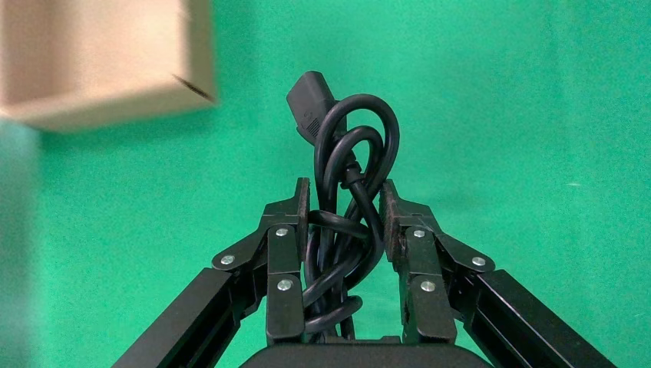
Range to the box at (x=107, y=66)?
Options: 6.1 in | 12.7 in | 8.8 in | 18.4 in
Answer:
12.7 in
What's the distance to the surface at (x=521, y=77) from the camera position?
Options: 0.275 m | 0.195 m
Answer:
0.275 m
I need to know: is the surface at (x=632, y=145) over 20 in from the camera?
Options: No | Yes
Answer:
No
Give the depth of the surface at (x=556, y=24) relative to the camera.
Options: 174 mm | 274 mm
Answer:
274 mm
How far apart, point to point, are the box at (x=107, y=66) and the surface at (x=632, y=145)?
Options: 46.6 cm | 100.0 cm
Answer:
46.6 cm
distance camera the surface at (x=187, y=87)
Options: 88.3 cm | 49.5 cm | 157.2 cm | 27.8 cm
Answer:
27.8 cm
